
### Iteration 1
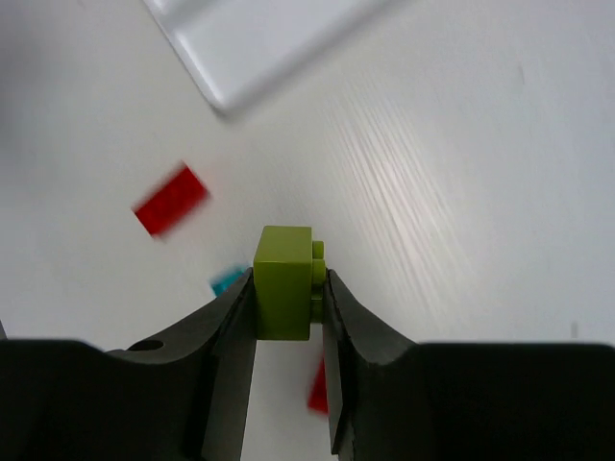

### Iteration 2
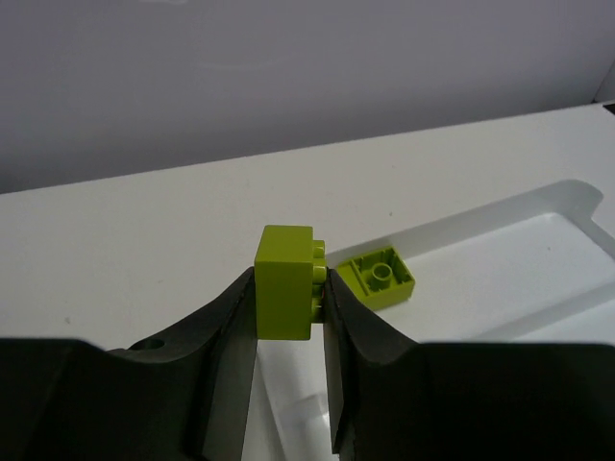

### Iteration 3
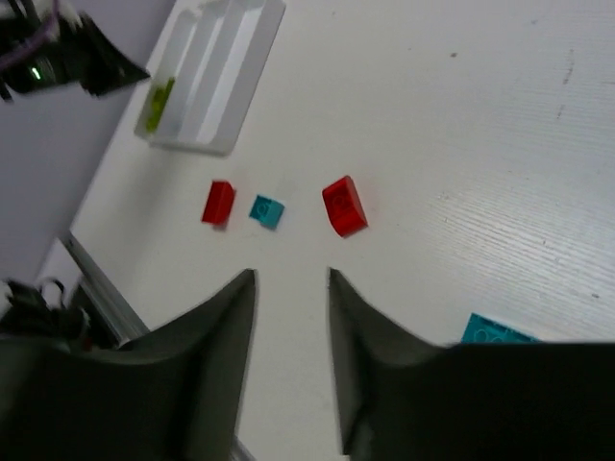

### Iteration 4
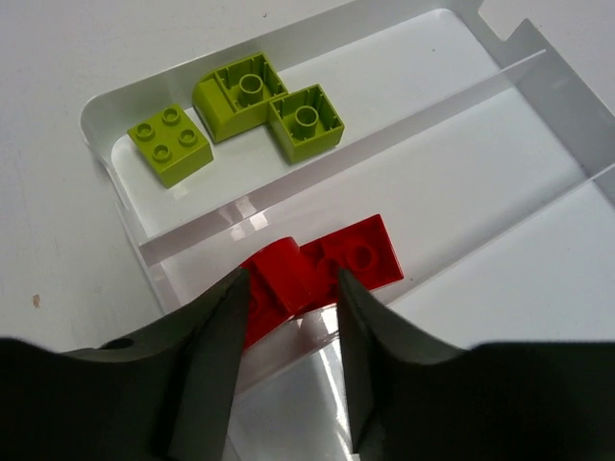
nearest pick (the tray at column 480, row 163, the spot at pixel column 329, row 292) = spot at pixel column 329, row 292
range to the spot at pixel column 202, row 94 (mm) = 210
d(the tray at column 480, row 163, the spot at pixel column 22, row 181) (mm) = 270
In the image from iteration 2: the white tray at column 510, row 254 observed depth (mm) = 274
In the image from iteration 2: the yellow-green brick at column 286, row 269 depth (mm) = 123
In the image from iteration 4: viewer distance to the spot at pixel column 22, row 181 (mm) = 207
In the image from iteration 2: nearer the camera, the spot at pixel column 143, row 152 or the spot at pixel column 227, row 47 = spot at pixel column 227, row 47
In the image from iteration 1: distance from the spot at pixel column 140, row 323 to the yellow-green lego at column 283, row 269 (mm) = 278
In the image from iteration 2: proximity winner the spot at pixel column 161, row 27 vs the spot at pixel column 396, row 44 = spot at pixel column 161, row 27
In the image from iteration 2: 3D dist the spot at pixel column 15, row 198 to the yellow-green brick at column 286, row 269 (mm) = 352
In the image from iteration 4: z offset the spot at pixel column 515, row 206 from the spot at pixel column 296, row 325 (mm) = 34
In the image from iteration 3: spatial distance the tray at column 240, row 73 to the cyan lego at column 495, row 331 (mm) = 480
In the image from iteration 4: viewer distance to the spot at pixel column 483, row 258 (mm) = 218
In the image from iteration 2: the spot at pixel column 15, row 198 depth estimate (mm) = 349
